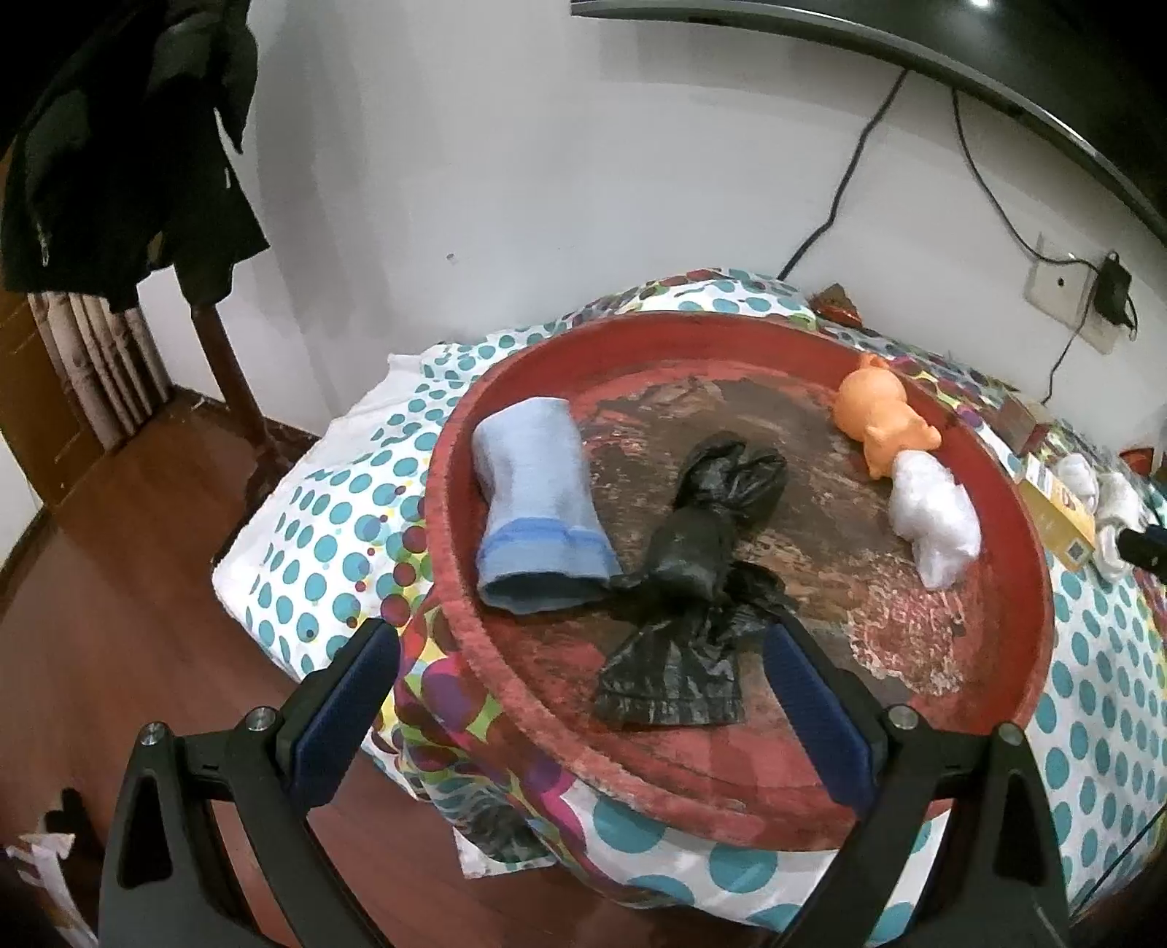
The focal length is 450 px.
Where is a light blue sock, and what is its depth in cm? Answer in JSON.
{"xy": [545, 554], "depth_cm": 15.0}
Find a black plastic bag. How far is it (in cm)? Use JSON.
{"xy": [691, 600], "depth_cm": 15.0}
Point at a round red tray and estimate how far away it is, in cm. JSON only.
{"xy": [650, 383], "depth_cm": 29.5}
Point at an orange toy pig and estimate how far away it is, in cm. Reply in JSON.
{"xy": [873, 413], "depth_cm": 21.9}
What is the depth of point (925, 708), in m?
0.13
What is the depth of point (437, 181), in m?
0.48
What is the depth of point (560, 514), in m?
0.16
